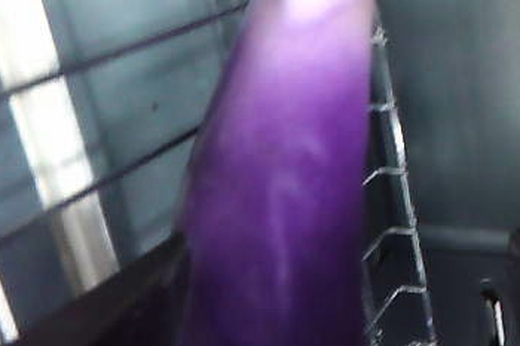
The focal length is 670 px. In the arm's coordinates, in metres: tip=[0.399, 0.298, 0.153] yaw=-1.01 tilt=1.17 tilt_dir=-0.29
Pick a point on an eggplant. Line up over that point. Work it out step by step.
Eggplant: at (278, 155)
Spot straight below the gripper: (337, 254)
Error right in the picture ≈ -0.009 m
Error up in the picture ≈ 0.018 m
Picture right, in the arm's axes = (cos(yaw), sin(yaw)) = (cos(-1.01), sin(-1.01)) = (0.532, -0.847)
Picture up, in the arm's axes = (-sin(yaw), cos(yaw)) = (0.847, 0.532)
Move = error right · picture right + error up · picture up = -0.009 · (0.532, -0.847) + 0.018 · (0.847, 0.532) = (0.010, 0.017) m
Target = tip + move = (0.399, 0.298) + (0.010, 0.017) = (0.409, 0.315) m
Length of the move = √(0.010² + 0.017²) = 0.01972 m
Lined up before the move (within 0.02 m)? 0.01972 < 0.02, so yes
